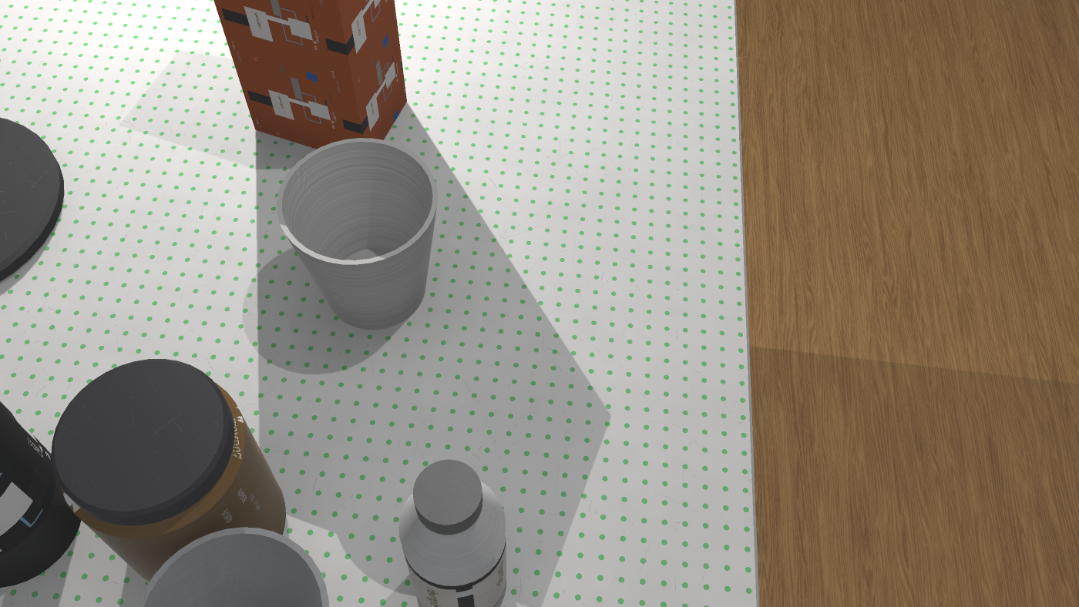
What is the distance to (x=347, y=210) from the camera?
2.069 feet

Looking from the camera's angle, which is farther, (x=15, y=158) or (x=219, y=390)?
(x=15, y=158)

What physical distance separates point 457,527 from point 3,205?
1.401 feet

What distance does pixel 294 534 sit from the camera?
561 millimetres

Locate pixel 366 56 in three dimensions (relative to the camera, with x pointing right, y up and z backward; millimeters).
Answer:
(-112, 159, -641)

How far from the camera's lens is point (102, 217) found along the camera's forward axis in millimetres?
674

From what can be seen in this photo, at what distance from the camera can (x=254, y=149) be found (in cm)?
70.9

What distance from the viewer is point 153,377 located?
0.469 metres

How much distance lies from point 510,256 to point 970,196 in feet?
4.012

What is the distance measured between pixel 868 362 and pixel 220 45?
105.2 centimetres

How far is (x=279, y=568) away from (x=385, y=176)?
245mm

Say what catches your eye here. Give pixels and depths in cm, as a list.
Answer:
- cup [362,223]: 64.3 cm

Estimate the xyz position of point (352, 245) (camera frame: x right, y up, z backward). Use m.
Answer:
(-0.123, 0.038, -0.653)

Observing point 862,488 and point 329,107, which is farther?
point 862,488

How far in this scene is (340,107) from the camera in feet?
2.165

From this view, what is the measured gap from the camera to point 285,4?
0.596m

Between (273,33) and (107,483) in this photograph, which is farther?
(273,33)

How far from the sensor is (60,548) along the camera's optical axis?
1.793ft
